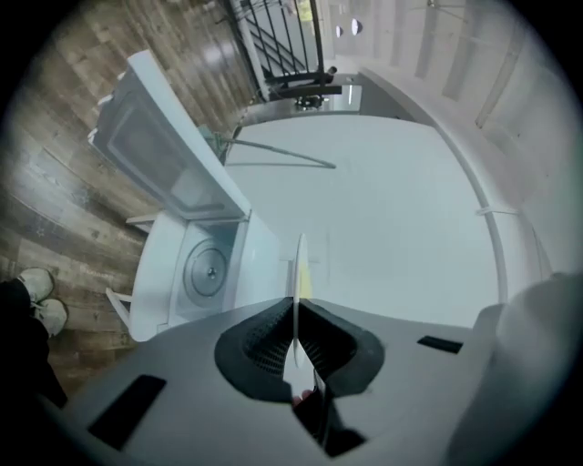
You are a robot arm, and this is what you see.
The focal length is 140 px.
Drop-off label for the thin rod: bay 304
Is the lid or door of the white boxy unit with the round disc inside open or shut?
It is open.
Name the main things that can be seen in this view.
White boxy unit, white tabletop, thin rod, shoes, floor, railing, gripper
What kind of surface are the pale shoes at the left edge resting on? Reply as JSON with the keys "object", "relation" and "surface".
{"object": "pale shoes", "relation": "on", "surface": "wood-look floor"}
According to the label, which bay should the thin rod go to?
The thin rod should go to bay 304.
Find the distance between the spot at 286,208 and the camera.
About 0.713 m from the camera.
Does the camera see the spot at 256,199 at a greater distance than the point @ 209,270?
Yes.
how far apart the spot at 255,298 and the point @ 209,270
Close to 0.211 m.
